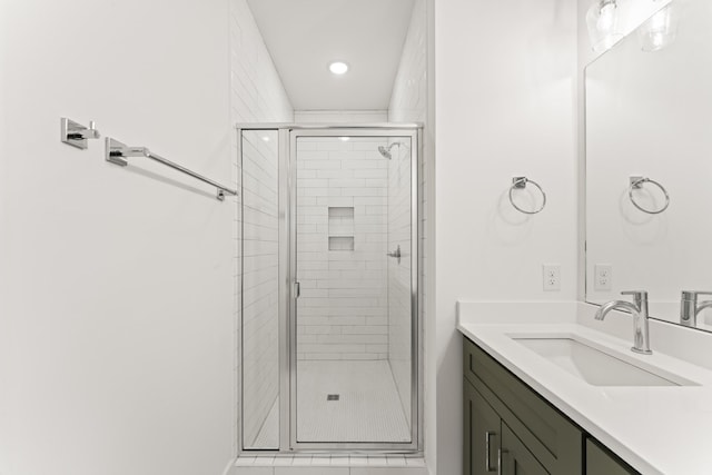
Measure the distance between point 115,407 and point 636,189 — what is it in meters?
1.78

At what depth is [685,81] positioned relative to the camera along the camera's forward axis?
1296mm

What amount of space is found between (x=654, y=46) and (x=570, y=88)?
1.59 feet

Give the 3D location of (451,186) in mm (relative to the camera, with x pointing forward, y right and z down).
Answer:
(1909, 426, -229)

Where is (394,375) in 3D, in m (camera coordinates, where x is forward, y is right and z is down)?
(2.34, 0.21, 0.76)

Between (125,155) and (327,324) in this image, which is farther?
(327,324)

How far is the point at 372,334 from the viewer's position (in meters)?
2.33

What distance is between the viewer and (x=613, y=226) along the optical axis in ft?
5.47

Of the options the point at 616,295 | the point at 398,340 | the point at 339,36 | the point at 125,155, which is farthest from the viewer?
the point at 339,36

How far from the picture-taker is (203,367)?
1.73 meters

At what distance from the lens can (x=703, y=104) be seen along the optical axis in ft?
4.04

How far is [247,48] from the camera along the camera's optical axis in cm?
248

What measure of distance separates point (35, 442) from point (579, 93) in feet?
7.17

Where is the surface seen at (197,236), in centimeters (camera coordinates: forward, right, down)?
(166, -62, 0)

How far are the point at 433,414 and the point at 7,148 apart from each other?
72.5 inches

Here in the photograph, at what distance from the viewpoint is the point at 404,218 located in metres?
2.31

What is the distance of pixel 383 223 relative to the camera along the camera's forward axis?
2.33 meters

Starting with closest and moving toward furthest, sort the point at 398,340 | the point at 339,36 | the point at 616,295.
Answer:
the point at 616,295
the point at 398,340
the point at 339,36

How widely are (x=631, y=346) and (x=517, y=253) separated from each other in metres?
0.58

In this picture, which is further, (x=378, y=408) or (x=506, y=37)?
(x=378, y=408)

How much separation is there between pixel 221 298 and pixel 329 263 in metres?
0.61

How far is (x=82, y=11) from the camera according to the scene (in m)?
0.94

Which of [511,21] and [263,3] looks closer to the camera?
[511,21]
